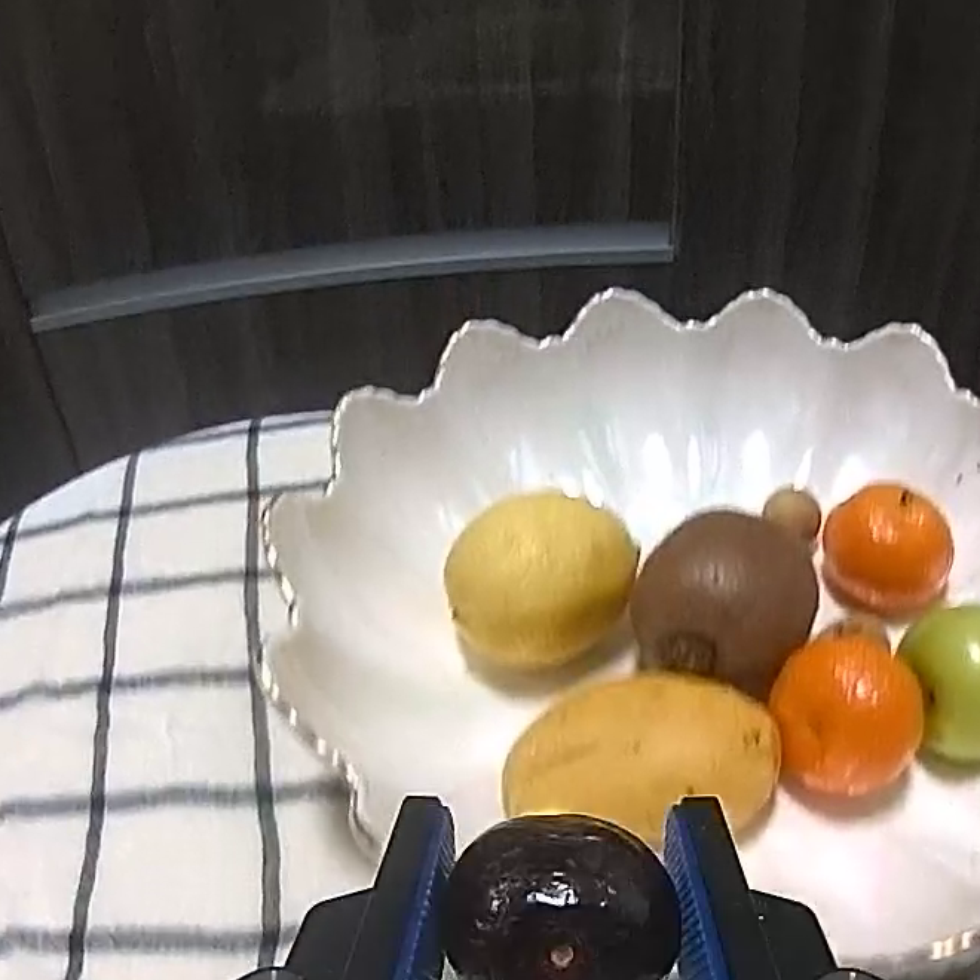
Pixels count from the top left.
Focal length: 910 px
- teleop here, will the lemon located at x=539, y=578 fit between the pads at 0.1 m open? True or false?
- true
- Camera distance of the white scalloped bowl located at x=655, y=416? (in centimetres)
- 37.0 cm
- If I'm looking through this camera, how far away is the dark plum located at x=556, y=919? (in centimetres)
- 10.3 cm
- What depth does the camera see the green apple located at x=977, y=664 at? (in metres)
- 0.247 m
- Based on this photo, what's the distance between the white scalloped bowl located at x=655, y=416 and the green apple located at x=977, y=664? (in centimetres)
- 17.5 cm
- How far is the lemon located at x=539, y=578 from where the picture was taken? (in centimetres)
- 27.1 cm
